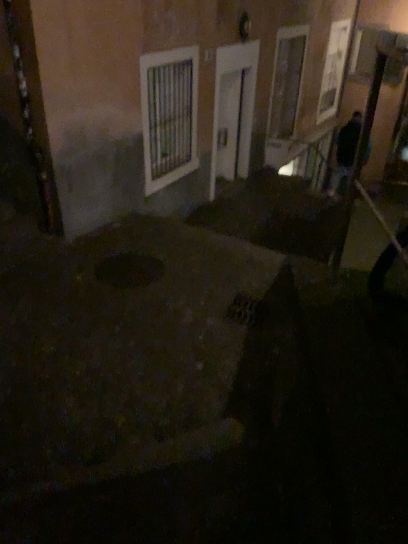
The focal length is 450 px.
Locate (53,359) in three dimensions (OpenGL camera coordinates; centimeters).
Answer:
(-118, -73, -356)

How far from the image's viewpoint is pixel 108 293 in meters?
4.42

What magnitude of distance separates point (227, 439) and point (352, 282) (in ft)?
4.19

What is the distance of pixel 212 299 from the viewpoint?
4.43 metres

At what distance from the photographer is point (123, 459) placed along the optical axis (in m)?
2.69

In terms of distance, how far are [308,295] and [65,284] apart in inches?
127

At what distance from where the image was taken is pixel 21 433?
9.59 feet

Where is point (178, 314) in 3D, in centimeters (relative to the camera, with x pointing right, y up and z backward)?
(-23, -45, -418)

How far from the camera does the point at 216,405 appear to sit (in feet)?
10.4

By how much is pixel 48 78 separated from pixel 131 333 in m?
2.69

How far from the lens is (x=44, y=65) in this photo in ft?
14.5

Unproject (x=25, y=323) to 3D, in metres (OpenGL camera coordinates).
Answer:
(-1.55, -0.50, -3.95)

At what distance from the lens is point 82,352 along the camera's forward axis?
12.0ft

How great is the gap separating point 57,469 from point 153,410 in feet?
2.41

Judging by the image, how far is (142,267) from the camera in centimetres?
492

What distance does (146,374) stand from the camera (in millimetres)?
3463
